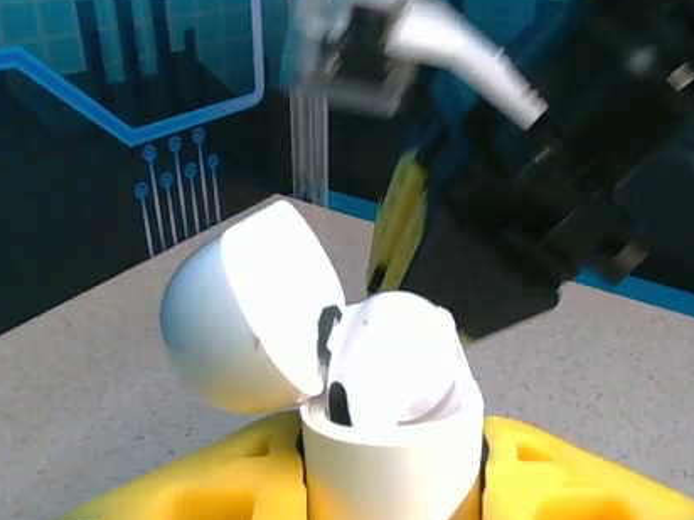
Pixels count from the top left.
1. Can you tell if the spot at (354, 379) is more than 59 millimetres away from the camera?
yes
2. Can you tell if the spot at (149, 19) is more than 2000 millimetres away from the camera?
no
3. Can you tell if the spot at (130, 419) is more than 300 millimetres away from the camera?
yes
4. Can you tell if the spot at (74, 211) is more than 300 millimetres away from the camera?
yes
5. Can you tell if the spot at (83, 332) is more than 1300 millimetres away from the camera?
no
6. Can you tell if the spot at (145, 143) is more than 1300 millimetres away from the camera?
no
